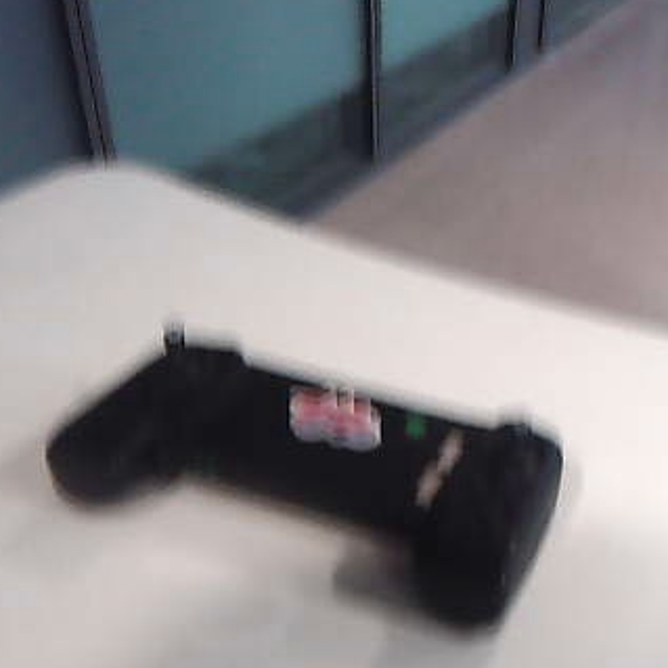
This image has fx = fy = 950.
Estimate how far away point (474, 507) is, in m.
0.388
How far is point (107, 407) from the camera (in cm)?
43.5
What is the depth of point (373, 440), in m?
0.440
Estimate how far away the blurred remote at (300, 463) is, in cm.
43.6
